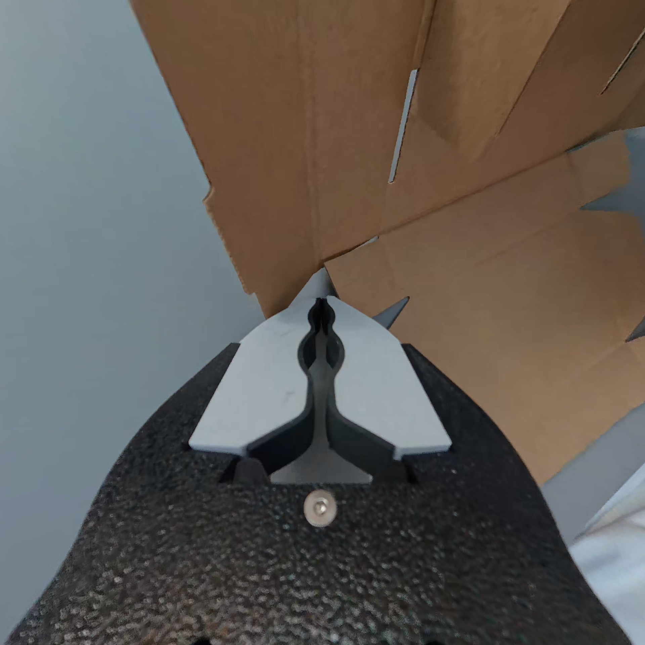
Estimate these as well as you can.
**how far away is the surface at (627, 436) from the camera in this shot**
That's 0.199 m.

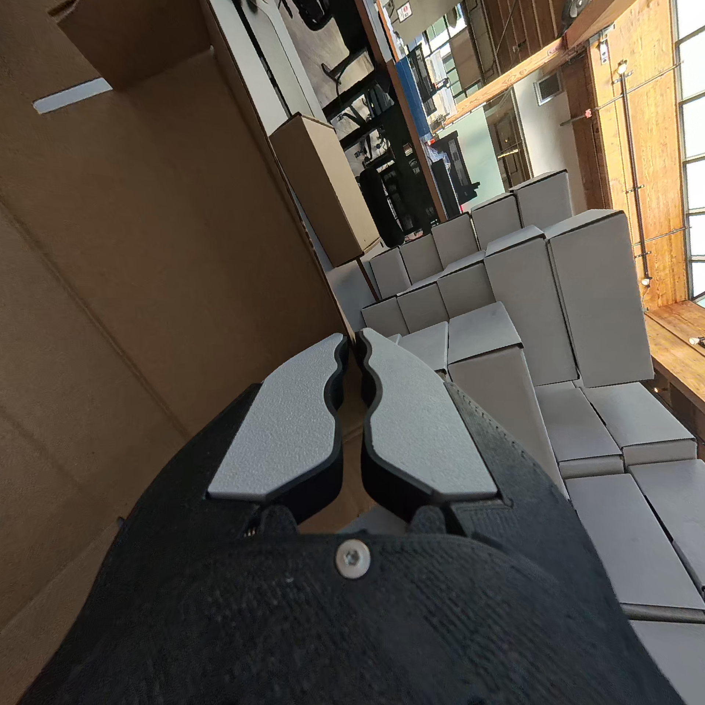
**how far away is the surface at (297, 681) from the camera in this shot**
That's 0.038 m.

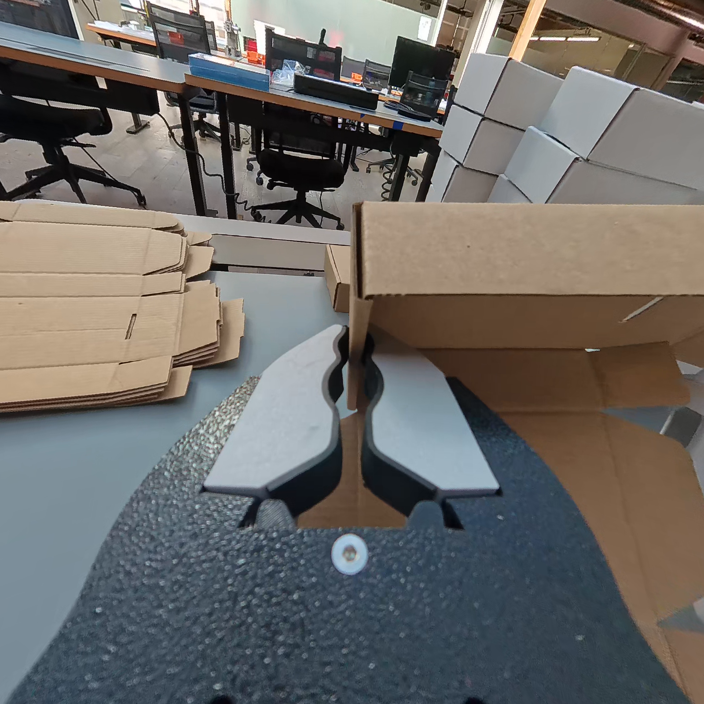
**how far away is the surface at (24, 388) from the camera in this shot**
That's 0.225 m.

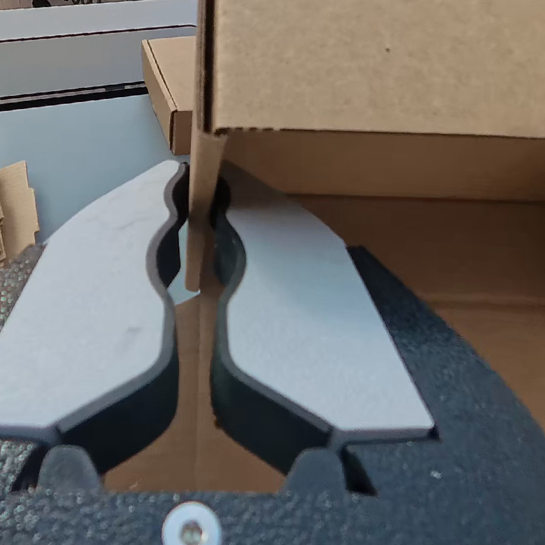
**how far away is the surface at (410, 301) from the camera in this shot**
That's 0.088 m.

